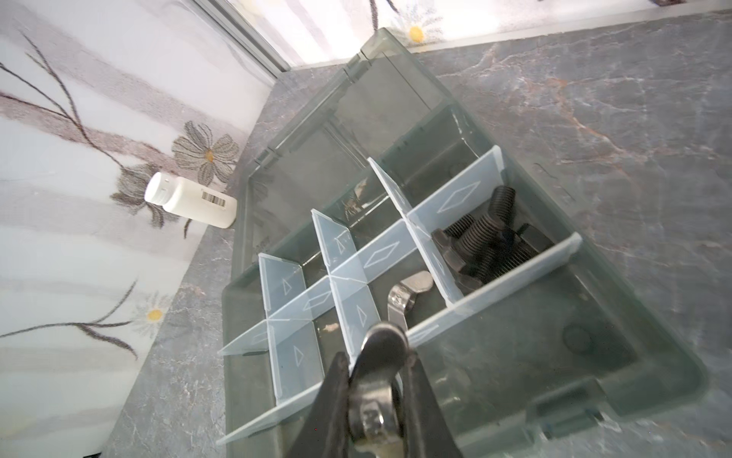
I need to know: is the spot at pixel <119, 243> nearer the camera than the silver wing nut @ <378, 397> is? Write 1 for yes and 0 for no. 0
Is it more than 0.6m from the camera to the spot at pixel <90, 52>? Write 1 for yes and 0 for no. 0
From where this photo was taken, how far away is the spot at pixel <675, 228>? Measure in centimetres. 14.9
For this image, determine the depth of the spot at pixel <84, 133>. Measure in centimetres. 35.9
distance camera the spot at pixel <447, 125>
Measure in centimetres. 21.9
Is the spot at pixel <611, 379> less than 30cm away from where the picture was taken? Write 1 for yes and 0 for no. 1
